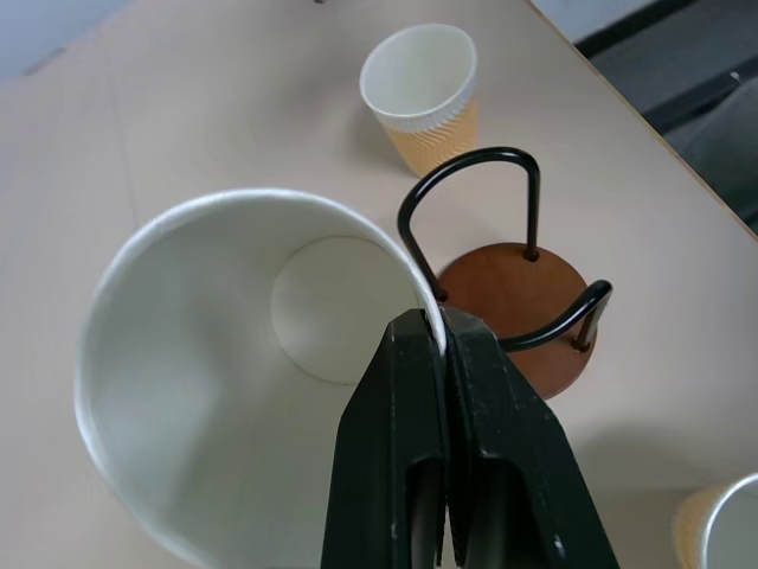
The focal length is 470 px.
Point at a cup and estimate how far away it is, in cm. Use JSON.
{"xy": [241, 314], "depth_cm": 13.3}
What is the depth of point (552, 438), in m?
0.062
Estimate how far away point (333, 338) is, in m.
0.149
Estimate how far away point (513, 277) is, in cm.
29.7
